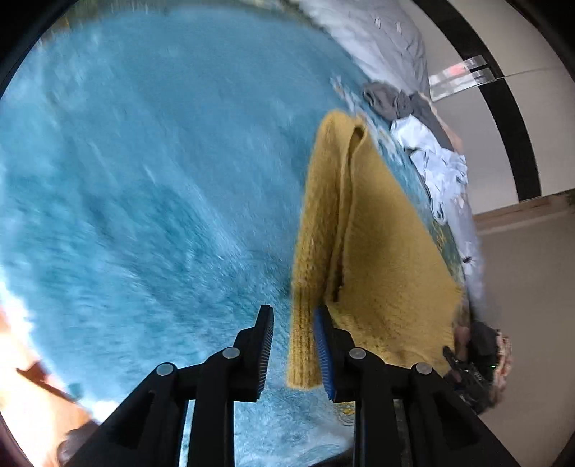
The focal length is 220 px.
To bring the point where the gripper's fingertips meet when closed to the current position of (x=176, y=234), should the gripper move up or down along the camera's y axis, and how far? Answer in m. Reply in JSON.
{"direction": "up", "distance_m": 0.045}

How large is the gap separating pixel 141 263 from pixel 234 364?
79 millimetres

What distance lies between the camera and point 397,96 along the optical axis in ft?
1.144

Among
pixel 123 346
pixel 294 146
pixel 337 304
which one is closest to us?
pixel 123 346

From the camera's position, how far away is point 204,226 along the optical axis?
130 millimetres

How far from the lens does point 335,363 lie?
0.075m

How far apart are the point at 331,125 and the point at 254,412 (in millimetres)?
276

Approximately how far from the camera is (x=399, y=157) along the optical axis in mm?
407

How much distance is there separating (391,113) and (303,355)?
49.9 cm

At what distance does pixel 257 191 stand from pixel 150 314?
0.113 m

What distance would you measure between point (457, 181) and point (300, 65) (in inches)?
23.74

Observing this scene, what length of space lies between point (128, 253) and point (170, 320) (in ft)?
0.147

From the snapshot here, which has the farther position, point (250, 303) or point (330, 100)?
point (330, 100)

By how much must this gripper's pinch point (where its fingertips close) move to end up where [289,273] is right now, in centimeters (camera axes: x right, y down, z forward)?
(-0.1, -1.9, 3.4)

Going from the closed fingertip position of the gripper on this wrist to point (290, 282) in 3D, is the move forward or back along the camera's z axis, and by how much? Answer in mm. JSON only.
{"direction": "forward", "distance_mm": 33}

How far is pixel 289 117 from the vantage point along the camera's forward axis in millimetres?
202

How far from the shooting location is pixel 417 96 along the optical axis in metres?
0.399

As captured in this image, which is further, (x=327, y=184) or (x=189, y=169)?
(x=327, y=184)

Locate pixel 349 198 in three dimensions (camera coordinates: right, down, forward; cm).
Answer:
(5.5, -5.0, 19.6)

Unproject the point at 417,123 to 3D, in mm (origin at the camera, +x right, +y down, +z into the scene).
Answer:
(299, -305, 394)

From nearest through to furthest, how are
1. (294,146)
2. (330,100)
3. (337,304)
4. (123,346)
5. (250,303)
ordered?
(123,346) < (250,303) < (337,304) < (294,146) < (330,100)

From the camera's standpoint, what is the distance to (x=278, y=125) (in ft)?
0.620

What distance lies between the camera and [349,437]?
0.560ft

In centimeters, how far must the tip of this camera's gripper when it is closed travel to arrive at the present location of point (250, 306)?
2.8

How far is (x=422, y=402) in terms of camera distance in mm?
48

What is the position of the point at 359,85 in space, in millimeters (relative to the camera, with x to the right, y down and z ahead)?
(164, -398, 396)

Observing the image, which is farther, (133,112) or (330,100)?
(330,100)
